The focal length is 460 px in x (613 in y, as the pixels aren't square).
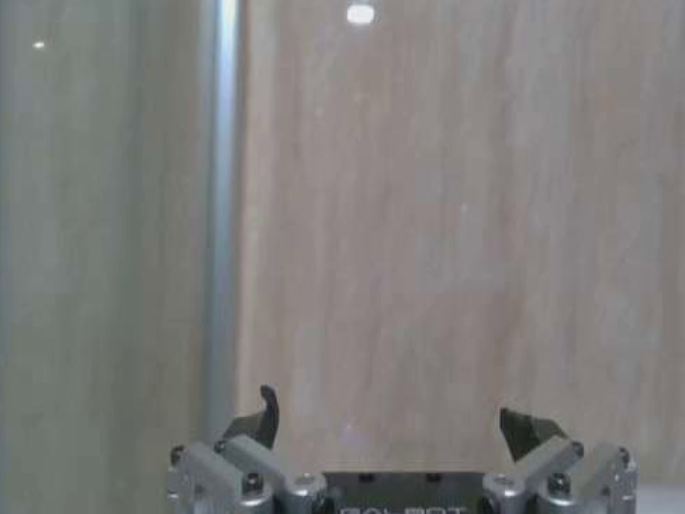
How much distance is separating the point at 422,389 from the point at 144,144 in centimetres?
40.0

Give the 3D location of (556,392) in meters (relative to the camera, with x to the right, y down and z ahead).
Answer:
(0.281, 0.133, 0.578)

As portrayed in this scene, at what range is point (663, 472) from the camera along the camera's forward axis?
0.573m

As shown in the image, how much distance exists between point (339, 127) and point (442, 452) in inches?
13.27

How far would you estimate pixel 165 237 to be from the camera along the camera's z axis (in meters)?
0.547

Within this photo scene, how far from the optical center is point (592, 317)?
0.587m

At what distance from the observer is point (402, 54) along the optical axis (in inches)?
23.51

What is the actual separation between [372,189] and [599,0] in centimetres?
37.1

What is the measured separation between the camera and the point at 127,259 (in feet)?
1.764

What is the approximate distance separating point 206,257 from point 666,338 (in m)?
0.606

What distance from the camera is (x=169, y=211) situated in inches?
21.56

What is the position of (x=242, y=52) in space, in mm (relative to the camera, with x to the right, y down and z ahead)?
(-122, -187, 572)

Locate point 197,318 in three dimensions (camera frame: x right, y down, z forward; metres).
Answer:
(-0.170, 0.055, 0.545)

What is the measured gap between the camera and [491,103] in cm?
59.8

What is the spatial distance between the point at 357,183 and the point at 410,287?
0.120 m

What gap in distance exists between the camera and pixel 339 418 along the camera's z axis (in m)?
0.563

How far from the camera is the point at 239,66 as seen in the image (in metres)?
0.565

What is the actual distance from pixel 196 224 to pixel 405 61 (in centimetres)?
30.6
